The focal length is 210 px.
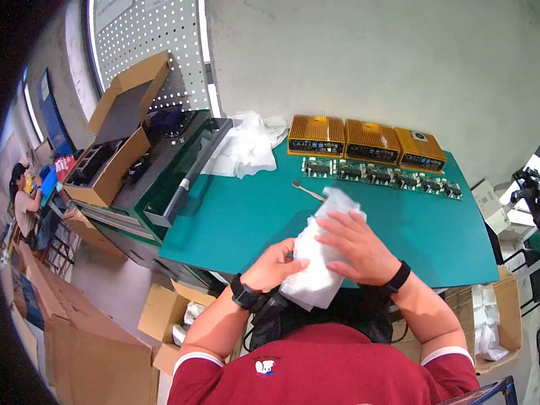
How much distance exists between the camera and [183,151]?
589 mm

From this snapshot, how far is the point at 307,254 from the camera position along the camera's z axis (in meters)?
0.343

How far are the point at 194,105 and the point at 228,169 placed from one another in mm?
332

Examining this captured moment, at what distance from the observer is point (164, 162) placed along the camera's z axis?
543 mm

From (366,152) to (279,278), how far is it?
50.3 cm

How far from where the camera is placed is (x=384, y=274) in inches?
10.21

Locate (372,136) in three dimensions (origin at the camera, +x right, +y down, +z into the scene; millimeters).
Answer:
(330, -227, 607)

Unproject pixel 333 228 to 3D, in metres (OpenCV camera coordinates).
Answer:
(0.095, 0.039, 0.299)

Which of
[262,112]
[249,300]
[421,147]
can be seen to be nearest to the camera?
[249,300]

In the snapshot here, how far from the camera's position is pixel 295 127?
2.200 ft

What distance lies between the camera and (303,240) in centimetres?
34.8

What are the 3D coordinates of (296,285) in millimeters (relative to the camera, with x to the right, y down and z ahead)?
(42, 142, 333)

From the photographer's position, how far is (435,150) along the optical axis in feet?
1.792

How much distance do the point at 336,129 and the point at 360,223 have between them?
17.36 inches

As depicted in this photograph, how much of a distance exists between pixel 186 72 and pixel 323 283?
0.776 meters

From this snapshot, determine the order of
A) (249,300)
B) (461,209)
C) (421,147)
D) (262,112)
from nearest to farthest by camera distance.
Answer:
(249,300)
(461,209)
(421,147)
(262,112)

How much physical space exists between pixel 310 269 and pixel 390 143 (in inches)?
20.05

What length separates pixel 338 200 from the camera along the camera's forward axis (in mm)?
334

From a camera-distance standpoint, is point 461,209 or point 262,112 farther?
point 262,112

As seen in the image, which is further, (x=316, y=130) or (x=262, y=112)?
(x=262, y=112)

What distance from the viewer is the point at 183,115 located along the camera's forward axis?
0.724 m

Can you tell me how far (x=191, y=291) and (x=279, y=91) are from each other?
938 mm
